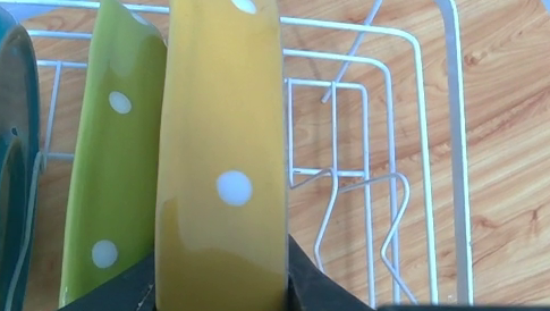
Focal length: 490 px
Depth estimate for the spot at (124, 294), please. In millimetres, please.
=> 85
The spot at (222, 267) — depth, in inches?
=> 3.4
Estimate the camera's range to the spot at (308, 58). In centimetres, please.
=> 36.0
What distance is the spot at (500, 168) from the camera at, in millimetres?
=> 360
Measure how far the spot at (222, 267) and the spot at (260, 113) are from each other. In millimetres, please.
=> 31
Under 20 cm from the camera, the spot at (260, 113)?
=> yes
